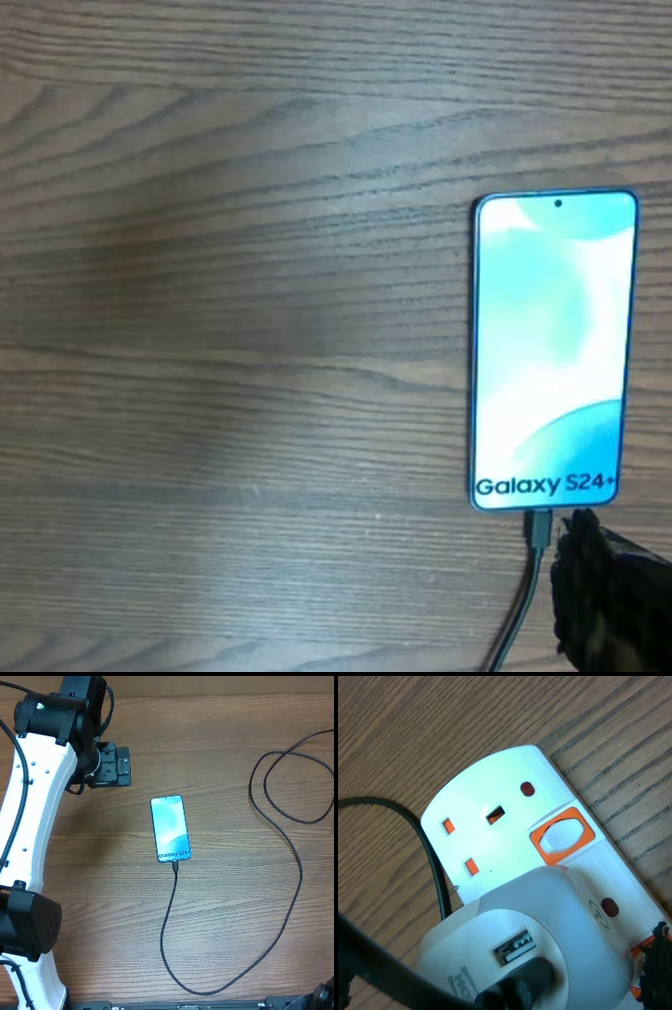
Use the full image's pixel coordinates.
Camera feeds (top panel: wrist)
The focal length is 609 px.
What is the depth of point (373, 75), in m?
0.270
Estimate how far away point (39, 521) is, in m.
0.314
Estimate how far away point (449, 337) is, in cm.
29.6
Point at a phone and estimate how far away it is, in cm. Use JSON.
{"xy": [553, 349], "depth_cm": 28.9}
